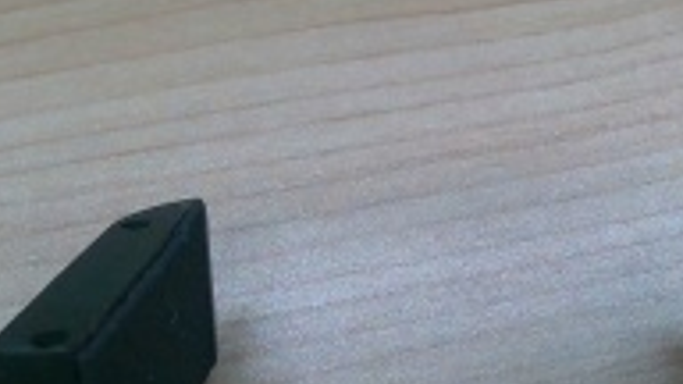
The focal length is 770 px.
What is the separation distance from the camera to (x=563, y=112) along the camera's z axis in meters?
0.126

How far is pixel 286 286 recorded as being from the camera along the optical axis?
112 mm

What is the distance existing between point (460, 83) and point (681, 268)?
1.82 inches

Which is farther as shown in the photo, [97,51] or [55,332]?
[97,51]

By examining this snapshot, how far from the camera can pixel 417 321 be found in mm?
109

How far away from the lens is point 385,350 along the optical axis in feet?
0.350

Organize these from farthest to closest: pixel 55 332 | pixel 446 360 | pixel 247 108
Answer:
pixel 247 108 > pixel 446 360 > pixel 55 332

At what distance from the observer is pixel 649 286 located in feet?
0.359

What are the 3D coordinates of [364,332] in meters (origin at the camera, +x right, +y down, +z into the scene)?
(0.003, 0.020, 0.108)

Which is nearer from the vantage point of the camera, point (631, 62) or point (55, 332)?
point (55, 332)

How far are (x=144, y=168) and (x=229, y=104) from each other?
17mm

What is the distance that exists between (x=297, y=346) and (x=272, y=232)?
0.060ft

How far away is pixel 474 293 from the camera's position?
110mm

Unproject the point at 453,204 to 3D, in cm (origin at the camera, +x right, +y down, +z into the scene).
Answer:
(1.7, 0.2, 11.8)

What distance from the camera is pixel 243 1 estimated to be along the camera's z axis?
0.462 ft

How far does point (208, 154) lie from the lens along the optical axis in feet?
0.408

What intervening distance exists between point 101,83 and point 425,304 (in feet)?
0.217

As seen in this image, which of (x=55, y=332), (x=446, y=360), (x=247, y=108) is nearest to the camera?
(x=55, y=332)

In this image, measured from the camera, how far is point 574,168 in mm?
120

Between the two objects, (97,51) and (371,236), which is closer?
(371,236)

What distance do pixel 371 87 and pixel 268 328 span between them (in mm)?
45

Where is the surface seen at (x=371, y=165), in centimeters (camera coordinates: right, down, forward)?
(0.5, -0.4, 12.2)
